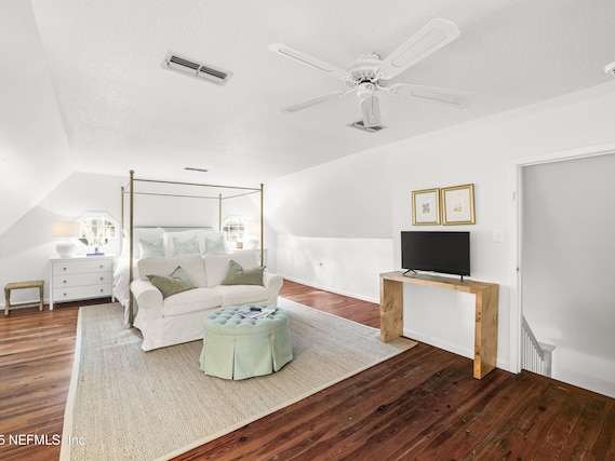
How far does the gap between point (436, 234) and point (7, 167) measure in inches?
162

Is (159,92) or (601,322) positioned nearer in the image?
(159,92)

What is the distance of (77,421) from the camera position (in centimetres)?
208

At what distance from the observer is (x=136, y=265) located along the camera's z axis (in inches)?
158

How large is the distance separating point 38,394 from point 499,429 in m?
3.37

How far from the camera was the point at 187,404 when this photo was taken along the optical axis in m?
2.29

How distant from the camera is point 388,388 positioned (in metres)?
2.52

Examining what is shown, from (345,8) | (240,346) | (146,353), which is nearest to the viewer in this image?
(345,8)

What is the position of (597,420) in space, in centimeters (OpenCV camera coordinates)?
(198, 130, 209)

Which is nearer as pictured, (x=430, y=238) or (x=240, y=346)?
(x=240, y=346)

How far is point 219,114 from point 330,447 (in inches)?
105

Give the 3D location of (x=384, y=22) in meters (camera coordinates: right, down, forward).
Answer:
(0.38, -1.03, 1.53)

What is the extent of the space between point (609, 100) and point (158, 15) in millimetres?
3019

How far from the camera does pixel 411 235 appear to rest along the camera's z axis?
3.39 metres

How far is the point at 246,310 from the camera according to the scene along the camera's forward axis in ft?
10.5

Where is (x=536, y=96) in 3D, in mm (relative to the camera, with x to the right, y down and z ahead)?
(1791, -1046, 2401)

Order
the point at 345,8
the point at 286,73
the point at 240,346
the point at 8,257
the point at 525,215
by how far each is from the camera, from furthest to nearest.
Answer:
the point at 8,257
the point at 525,215
the point at 240,346
the point at 286,73
the point at 345,8

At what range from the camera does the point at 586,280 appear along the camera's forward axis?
3.72m

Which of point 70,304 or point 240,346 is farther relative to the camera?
point 70,304

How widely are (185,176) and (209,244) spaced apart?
131 centimetres

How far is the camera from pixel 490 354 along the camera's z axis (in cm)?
280

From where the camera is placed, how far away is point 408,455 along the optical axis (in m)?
1.80

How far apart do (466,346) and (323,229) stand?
132 inches
